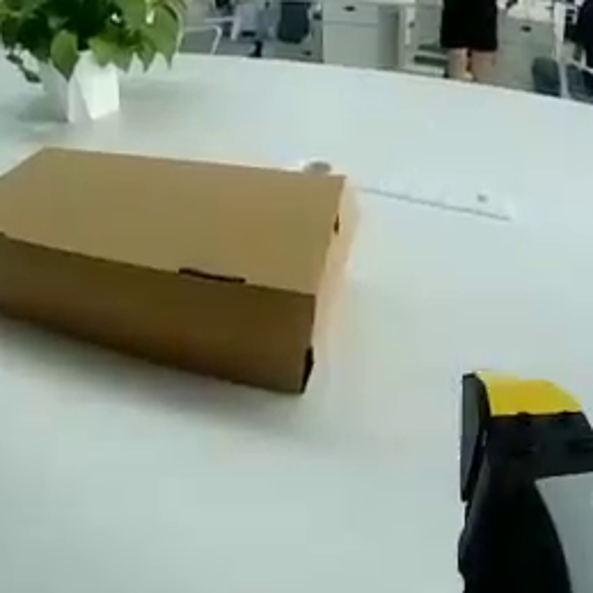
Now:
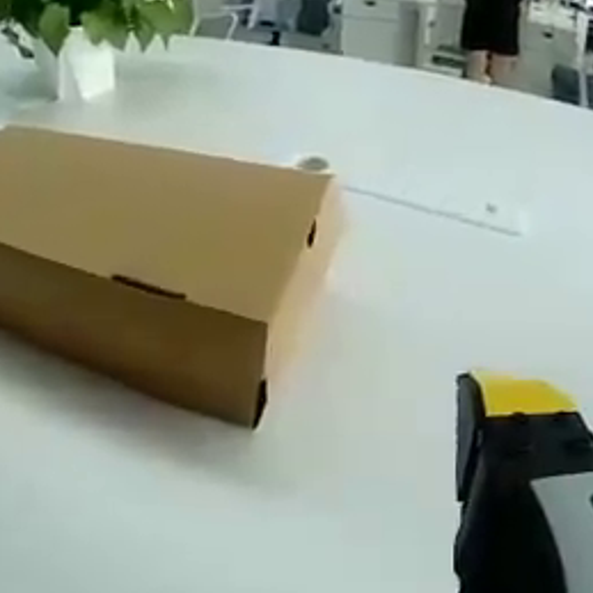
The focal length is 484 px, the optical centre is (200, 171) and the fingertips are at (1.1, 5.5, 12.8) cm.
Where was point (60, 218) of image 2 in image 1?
[117, 227]
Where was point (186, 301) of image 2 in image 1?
[245, 284]
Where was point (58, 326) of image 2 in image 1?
[111, 322]
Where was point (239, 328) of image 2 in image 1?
[291, 304]
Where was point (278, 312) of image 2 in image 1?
[319, 289]
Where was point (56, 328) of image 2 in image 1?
[108, 324]
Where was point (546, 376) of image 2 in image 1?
[550, 376]
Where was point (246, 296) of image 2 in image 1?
[290, 278]
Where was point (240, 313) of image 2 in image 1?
[294, 289]
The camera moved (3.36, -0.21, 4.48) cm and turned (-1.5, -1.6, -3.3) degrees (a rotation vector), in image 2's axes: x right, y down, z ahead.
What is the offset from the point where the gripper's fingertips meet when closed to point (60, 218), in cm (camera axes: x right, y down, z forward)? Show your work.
In image 1: (117, 227)
Lens distortion: small
With the camera's turn undone = (117, 227) rotated by (1.5, 1.6, 3.3) degrees = (128, 210)
Disparity in x = 128 − 60 = 68 px
Pixels from centre = 128 − 200 = -72 px
Depth = (focal length × move right − pixels from centre × move ahead) ÷ disparity = (484 × 3.36 − (-72) × 4.48) ÷ 68 = (1626.24 − (-322.56)) ÷ 68 = 1948.8 ÷ 68 = 28.7 cm
Right of the camera ≈ -8.6 cm
Down from the camera ≈ 2.9 cm
Offset = (right, down, depth) − fingertips = (-8.6, 2.9, 28.7) − (1.1, 5.5, 12.8) = (-9.7, -2.6, 15.9) cm
Would closing now pinch that exact spot? no
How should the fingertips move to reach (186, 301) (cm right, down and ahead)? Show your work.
In image 1: (245, 284)
Lens distortion: small
With the camera's turn undone = (245, 284) rotated by (1.5, 1.6, 3.3) degrees = (252, 274)
Disparity in x = 252 − 186 = 66 px
Pixels from centre = 252 − 200 = 52 px
Depth = (focal length × move right − pixels from centre × move ahead) ÷ disparity = (484 × 3.36 − 52 × 4.48) ÷ 66 = (1626.24 − 232.96) ÷ 66 = 1393.28 ÷ 66 = 21.1 cm
Right of the camera ≈ -0.6 cm
Down from the camera ≈ 5.9 cm
Offset = (right, down, depth) − fingertips = (-0.6, 5.9, 21.1) − (1.1, 5.5, 12.8) = (-1.7, 0.4, 8.3) cm
Would closing now pinch that exact spot? no
